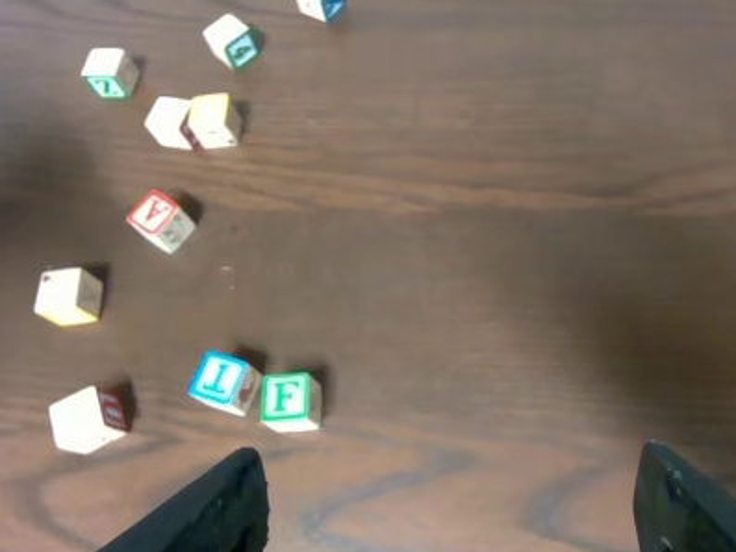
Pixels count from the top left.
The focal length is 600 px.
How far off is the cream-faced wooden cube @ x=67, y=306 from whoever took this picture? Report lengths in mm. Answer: Looks like 415 mm.
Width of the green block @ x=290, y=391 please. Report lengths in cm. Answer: That'd be about 3.5 cm.
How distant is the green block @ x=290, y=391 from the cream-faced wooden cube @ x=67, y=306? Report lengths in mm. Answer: Roughly 178 mm in a straight line.
